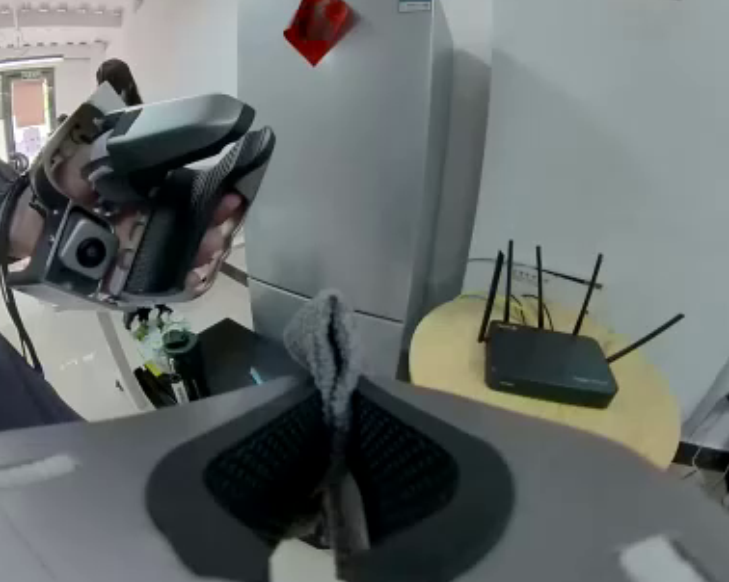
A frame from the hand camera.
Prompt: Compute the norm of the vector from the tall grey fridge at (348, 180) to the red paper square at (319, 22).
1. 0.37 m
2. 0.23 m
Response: 1

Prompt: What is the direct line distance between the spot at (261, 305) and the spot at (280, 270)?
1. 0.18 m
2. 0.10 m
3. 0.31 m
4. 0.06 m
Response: 1

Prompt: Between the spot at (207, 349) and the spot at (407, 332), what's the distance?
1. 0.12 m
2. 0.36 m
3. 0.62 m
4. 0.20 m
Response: 3

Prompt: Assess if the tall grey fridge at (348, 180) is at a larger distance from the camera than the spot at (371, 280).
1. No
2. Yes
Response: 1

